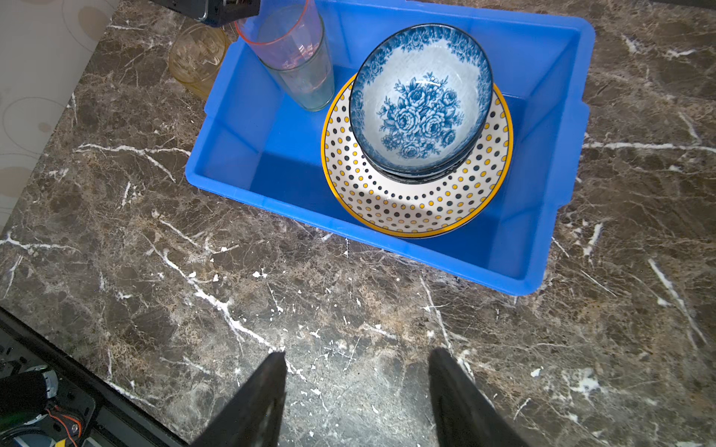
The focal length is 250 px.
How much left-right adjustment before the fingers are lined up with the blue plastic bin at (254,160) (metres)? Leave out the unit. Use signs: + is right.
-0.144
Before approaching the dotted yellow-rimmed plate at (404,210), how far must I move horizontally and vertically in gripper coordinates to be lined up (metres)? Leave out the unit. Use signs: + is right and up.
(+0.055, -0.031)
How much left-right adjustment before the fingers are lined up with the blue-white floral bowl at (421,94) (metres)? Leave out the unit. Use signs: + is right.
+0.067
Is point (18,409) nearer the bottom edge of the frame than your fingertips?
yes
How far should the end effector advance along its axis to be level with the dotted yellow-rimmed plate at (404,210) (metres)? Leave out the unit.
0.200
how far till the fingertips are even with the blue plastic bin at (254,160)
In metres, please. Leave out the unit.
0.297
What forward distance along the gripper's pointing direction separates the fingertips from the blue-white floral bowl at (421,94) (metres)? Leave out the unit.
0.217
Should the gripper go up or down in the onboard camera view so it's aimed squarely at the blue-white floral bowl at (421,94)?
up
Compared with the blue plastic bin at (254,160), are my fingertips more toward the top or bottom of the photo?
bottom
